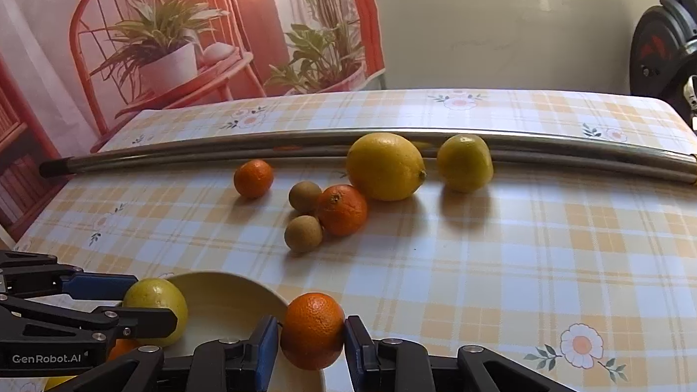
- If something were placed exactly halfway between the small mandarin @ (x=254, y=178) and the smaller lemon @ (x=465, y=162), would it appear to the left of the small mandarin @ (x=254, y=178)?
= no
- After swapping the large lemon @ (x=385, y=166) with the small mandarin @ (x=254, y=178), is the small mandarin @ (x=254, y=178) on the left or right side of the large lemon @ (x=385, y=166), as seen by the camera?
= right
